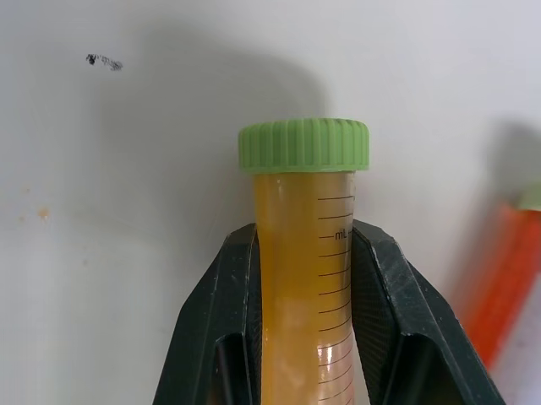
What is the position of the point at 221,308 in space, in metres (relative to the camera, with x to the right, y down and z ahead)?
(-0.010, 0.020, 0.064)

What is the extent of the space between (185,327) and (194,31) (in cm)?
8.0

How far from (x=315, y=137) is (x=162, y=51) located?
2.10 inches

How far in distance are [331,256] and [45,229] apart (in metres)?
0.087

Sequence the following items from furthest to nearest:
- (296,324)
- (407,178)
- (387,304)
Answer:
(407,178), (296,324), (387,304)

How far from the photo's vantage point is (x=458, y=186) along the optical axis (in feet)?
0.358

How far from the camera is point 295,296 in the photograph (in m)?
0.085

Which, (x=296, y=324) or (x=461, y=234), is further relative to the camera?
(x=461, y=234)

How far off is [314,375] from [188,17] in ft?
0.342

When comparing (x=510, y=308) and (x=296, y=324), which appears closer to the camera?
(x=296, y=324)

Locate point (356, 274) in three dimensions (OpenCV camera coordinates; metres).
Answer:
(0.022, 0.018, 0.084)

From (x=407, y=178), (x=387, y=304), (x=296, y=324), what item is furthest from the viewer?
(x=407, y=178)

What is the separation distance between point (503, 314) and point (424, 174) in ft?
0.188

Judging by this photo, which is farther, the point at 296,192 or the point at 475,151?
the point at 475,151

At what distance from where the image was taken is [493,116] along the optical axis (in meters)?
0.107

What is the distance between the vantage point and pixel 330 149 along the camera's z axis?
0.078 m

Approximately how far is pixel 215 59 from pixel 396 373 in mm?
91

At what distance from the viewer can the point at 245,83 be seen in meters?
0.098

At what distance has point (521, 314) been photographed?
0.373 ft

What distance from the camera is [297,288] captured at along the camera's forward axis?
0.084m

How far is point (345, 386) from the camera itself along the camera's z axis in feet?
0.300

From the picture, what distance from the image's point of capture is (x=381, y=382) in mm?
65

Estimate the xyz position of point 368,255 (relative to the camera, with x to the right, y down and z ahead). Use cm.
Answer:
(2.3, 1.2, 7.7)
